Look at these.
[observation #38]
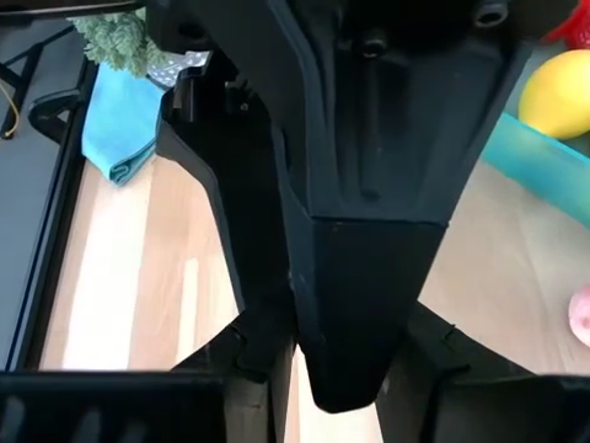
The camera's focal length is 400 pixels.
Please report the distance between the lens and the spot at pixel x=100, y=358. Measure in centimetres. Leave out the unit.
31
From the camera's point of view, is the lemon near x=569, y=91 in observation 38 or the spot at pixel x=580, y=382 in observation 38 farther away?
lemon near x=569, y=91 in observation 38
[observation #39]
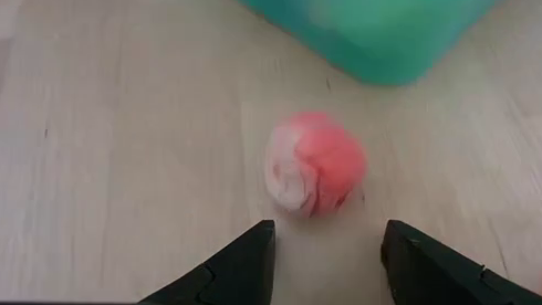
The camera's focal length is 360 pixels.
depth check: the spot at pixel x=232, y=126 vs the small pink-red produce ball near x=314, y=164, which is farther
spot at pixel x=232, y=126
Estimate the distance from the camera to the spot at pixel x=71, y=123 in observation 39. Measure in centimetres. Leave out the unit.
14
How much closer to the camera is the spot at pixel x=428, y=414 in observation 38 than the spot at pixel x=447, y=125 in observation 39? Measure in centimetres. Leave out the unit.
6
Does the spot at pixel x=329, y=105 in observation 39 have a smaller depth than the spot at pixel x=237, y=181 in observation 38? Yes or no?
no
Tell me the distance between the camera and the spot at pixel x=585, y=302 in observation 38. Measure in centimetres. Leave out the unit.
18
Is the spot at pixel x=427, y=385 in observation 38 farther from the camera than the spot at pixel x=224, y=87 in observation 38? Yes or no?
no
